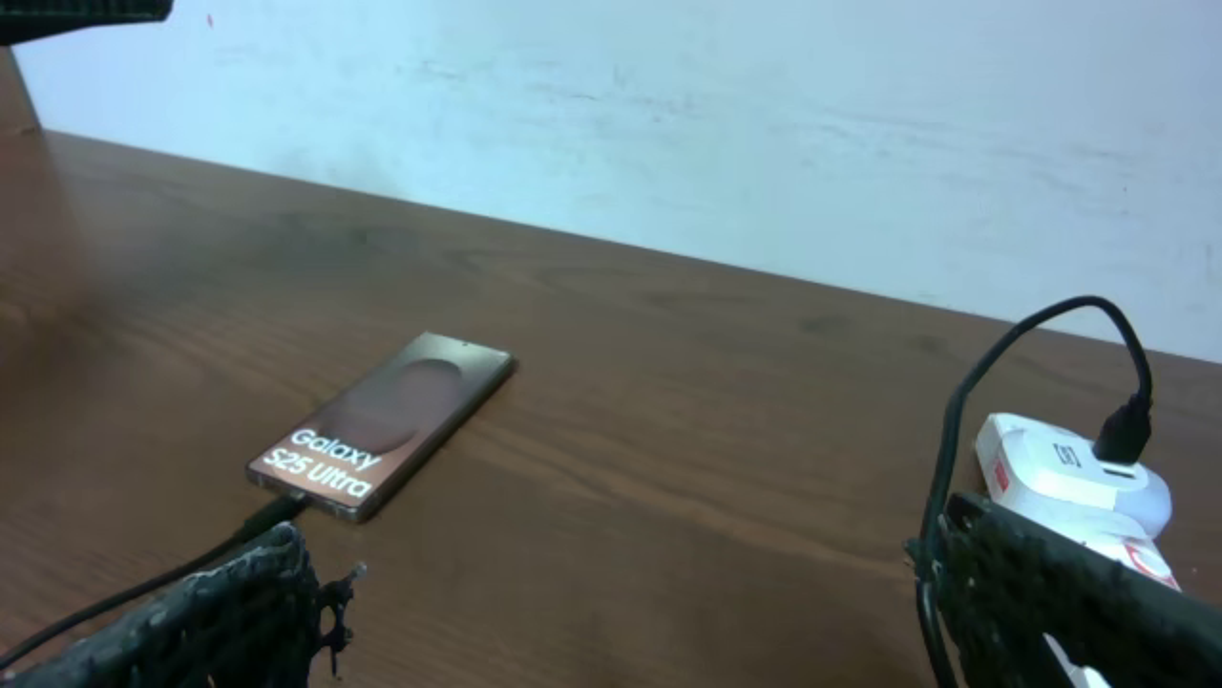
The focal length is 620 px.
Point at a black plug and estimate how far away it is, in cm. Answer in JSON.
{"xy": [1121, 440], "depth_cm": 29.2}
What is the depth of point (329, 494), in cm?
31.2
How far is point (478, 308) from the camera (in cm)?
49.8
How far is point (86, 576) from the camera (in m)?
0.271
